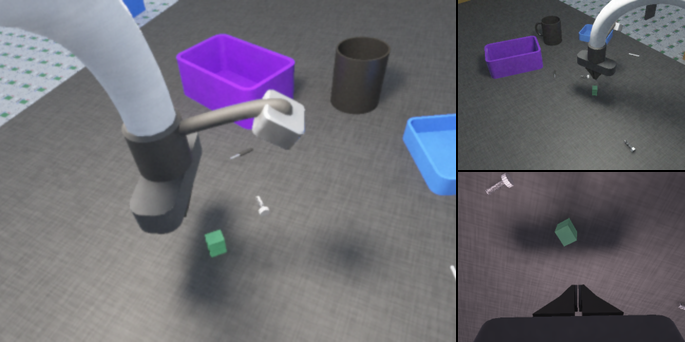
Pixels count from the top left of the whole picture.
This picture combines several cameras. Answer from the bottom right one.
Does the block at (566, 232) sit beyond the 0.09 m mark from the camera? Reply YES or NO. YES
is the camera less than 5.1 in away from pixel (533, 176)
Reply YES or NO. NO
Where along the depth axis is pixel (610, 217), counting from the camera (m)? 0.220 m
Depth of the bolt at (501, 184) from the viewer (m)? 0.200 m
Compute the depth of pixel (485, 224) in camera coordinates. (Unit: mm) 234 mm
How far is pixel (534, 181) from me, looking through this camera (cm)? 20.5 cm
